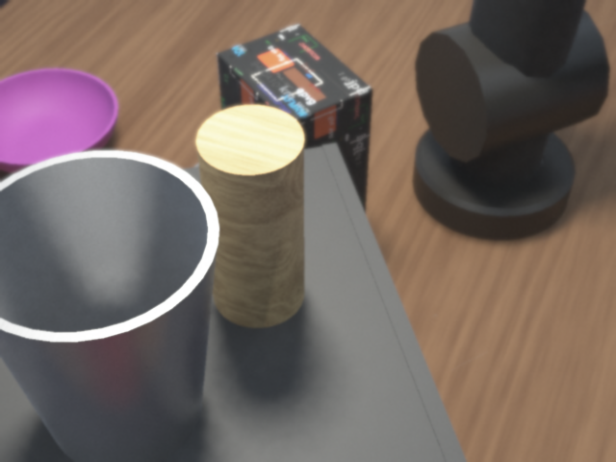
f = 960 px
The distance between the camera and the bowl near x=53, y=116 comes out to 851 millimeters.
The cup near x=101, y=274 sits 360 millimeters from the camera.
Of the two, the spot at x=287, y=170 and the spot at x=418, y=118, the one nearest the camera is the spot at x=287, y=170.
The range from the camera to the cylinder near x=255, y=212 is 348 millimeters.
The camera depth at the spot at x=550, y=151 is 772 millimeters.
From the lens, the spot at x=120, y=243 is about 352 millimeters away.
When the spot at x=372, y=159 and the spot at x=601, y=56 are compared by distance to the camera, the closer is the spot at x=601, y=56.
